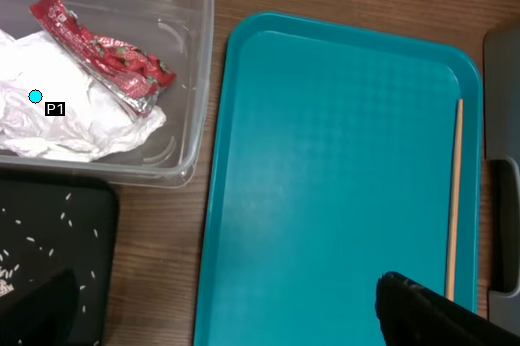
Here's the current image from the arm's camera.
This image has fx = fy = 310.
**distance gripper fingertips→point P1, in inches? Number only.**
10.9

